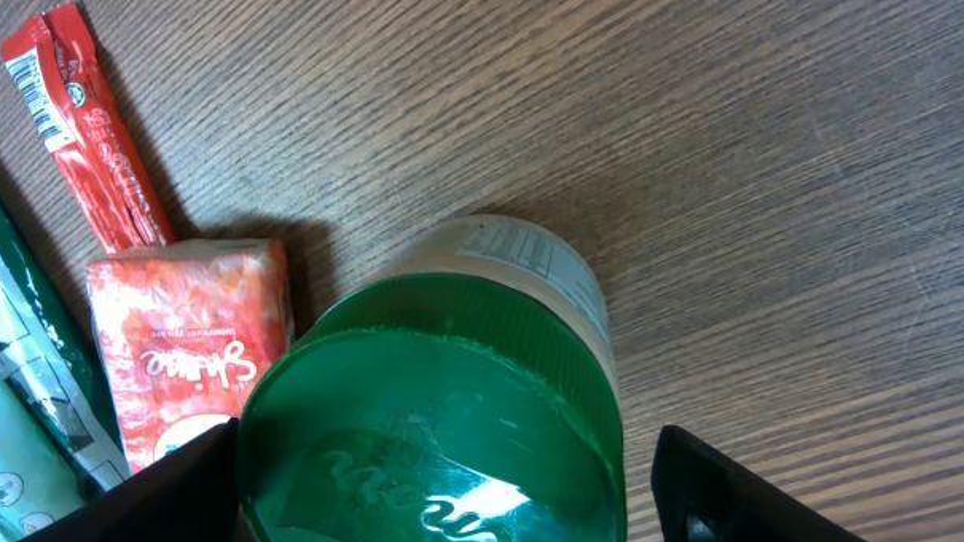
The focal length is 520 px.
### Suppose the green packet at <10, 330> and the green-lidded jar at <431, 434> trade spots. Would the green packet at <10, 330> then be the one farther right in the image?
yes

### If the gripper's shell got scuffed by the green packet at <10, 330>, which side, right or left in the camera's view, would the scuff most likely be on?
left

